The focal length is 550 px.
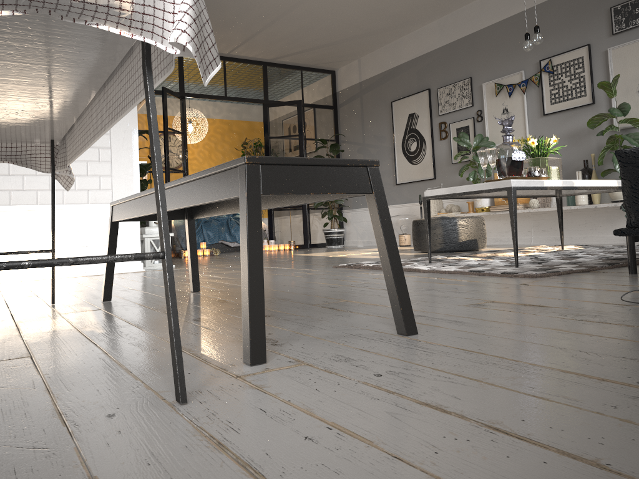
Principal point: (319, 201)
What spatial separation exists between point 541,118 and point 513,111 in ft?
1.22

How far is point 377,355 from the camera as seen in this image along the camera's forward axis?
3.94 ft

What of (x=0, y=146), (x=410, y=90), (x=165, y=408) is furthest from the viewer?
(x=410, y=90)

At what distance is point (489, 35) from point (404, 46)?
1.56m

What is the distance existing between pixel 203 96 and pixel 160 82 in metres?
7.25

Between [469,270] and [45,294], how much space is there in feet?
7.68

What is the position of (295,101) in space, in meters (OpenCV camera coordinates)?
(-0.37, -1.56, 8.58)

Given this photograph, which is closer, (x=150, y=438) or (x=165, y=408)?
(x=150, y=438)

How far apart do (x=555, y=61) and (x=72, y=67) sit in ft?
18.1

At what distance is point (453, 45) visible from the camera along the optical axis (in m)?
7.11

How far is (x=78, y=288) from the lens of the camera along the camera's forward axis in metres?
3.37

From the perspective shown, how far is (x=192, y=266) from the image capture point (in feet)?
9.02

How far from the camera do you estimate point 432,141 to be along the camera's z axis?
7435 millimetres

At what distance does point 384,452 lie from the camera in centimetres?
68

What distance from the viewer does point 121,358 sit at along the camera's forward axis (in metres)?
1.30

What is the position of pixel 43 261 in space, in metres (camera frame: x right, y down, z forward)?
(-0.44, 0.09, 0.88)

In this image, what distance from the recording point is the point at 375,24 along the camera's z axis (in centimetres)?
741

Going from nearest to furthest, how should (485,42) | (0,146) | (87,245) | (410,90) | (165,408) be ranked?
(165,408) < (0,146) < (87,245) < (485,42) < (410,90)

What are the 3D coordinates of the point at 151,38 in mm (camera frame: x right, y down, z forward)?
(-300, -291, 986)

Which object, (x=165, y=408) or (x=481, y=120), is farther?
(x=481, y=120)

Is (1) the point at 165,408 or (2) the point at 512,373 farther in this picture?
(2) the point at 512,373

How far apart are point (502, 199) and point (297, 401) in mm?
5753

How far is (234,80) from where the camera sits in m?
8.48
